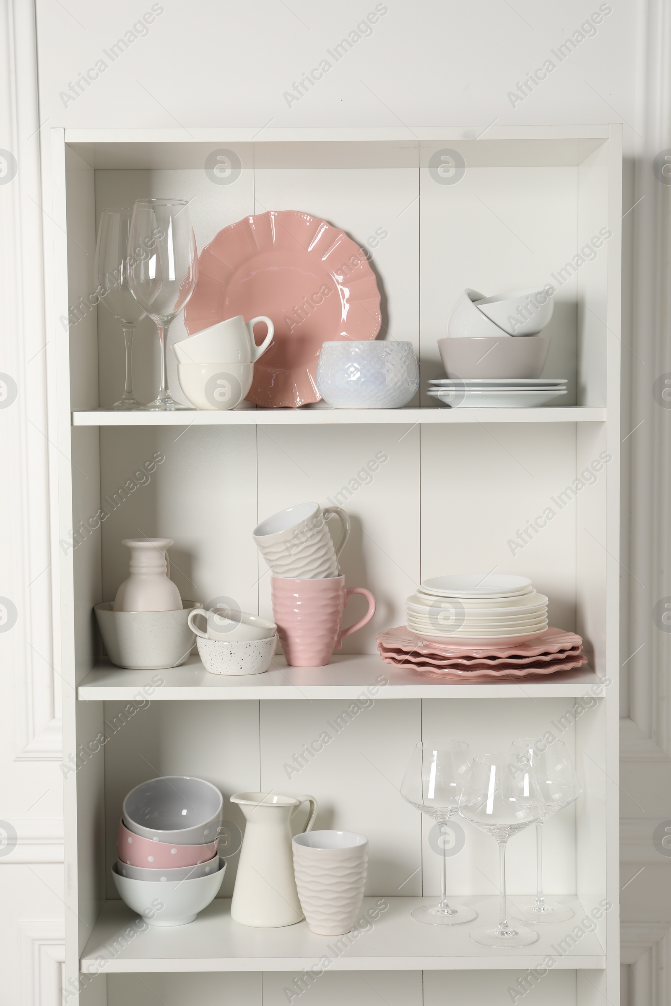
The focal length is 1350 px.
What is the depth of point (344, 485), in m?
1.777
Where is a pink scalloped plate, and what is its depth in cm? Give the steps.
Location: (487, 671)
Edges: (382, 659), (586, 663)
Size in pixels = sqrt((586 - 382)**2 + (663 - 659)**2) = 204 px
Real size ~ 24.3 cm
Depth = focal length * real size / size in pixels = 1350 * 24.3 / 204 = 160.8 cm
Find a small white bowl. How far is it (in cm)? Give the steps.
Location: (169, 896)
Edges: (121, 898), (216, 894)
Size in pixels = sqrt((216 - 121)**2 + (898 - 894)**2) = 95 px
Real size ~ 11.8 cm
Depth = focal length * real size / size in pixels = 1350 * 11.8 / 95 = 167.7 cm
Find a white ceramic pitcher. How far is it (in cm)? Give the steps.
Location: (268, 860)
Edges: (263, 928), (273, 793)
Size in pixels = sqrt((273 - 263)**2 + (928 - 793)**2) = 135 px
Real size ~ 16.9 cm
Depth = focal length * real size / size in pixels = 1350 * 16.9 / 135 = 169.0 cm
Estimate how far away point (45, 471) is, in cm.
180.2
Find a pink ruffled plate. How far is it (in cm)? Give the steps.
Location: (479, 648)
Edges: (376, 640), (581, 644)
Size in pixels = sqrt((581 - 376)**2 + (644 - 640)**2) = 205 px
Real size ~ 24.9 cm
Depth = focal length * real size / size in pixels = 1350 * 24.9 / 205 = 164.0 cm
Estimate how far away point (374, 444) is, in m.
1.773
